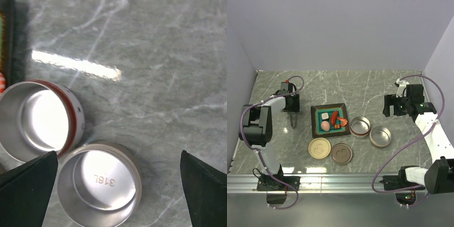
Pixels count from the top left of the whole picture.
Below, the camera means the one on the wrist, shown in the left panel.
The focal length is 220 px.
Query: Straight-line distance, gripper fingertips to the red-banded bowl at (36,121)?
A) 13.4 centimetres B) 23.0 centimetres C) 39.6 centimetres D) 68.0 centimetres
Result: B
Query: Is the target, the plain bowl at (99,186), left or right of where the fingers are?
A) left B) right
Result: A
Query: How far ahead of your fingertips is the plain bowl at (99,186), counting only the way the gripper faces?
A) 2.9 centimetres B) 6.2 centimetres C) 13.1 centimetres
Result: B
